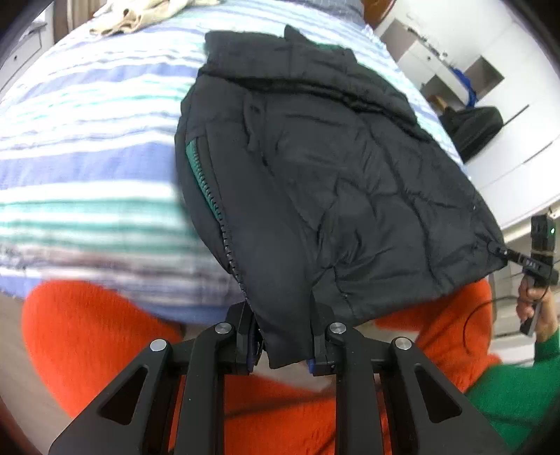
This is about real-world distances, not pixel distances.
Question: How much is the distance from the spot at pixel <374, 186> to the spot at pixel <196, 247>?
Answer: Between the spot at pixel <374, 186> and the spot at pixel <196, 247>, the distance is 186 mm.

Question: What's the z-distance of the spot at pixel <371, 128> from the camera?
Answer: The picture puts the spot at pixel <371, 128> at a depth of 258 mm.

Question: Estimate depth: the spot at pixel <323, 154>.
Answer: Seen from the camera, the spot at pixel <323, 154> lies at a depth of 205 mm.

